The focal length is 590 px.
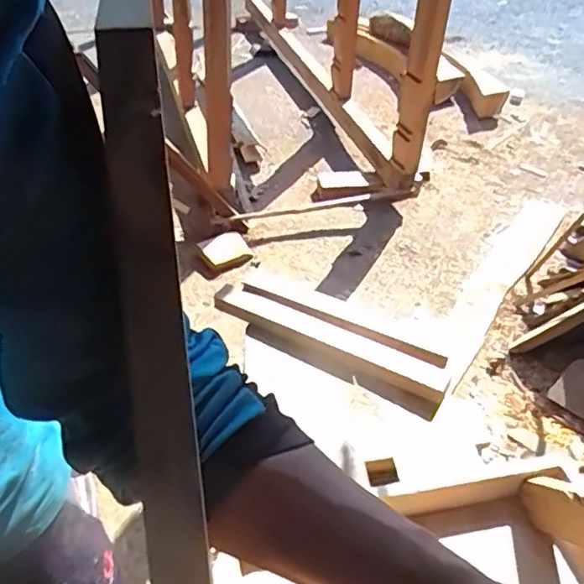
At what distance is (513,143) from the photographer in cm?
254.5

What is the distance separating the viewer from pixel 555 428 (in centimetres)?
140.9

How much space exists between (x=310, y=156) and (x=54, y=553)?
2.097 metres

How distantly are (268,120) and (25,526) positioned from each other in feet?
7.666

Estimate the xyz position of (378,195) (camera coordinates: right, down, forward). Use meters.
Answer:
(0.305, -0.344, 2.097)

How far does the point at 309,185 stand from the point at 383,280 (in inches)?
22.21

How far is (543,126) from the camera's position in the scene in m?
2.655

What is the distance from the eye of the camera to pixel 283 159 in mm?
2484

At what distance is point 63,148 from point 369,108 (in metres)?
2.736

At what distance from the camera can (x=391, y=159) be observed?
2131 mm

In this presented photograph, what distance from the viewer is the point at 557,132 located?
8.719ft

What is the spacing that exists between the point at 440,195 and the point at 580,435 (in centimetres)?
107.0

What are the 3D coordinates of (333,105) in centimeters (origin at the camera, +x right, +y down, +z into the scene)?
(17.7, -79.6, 252.1)

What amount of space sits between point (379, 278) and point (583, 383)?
25.78 inches

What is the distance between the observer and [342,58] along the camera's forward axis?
2.467m

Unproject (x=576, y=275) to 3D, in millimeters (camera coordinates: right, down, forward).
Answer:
(834, -48, 1737)

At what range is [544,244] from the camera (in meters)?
2.060

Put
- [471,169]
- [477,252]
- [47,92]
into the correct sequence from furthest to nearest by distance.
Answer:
[471,169]
[477,252]
[47,92]

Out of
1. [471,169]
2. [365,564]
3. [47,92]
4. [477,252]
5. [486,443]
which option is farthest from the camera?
[471,169]

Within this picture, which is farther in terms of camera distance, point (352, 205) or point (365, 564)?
point (352, 205)

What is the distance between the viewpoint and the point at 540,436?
4.584ft

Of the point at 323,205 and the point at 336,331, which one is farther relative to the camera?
the point at 323,205

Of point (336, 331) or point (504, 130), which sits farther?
point (504, 130)
